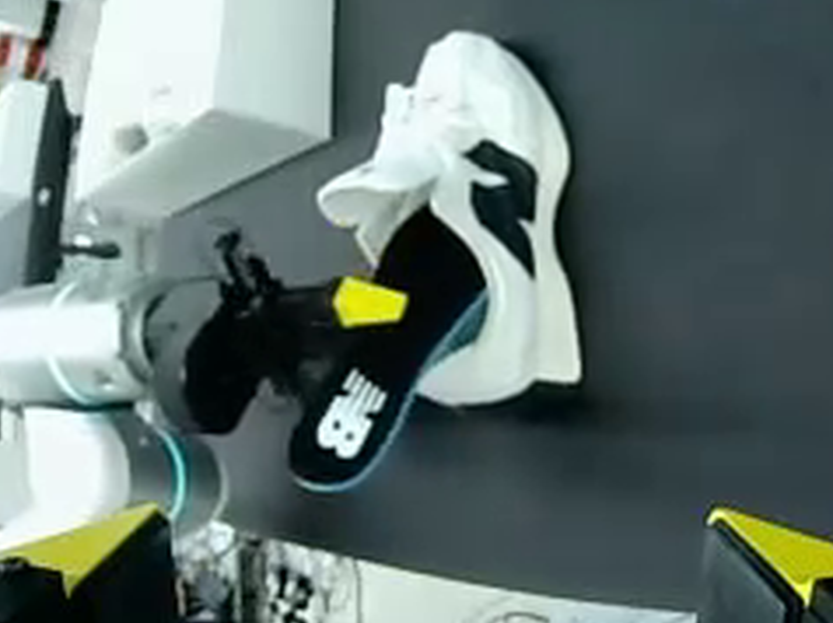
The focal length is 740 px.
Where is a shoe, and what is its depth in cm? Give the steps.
Location: (474, 145)
Edge pixels: (400, 88), (556, 382)
Apparent size = √((556 - 400)² + (382 - 88)²) = 333 px
Actual size ≈ 24.1 cm
Distance = focal length · actual size / apparent size = 740 · 24.1 / 333 = 53.6 cm
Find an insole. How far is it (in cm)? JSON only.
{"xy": [393, 355], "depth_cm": 46.0}
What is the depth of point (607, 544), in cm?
46.6
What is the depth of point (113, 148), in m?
0.885
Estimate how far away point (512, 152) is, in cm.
50.4
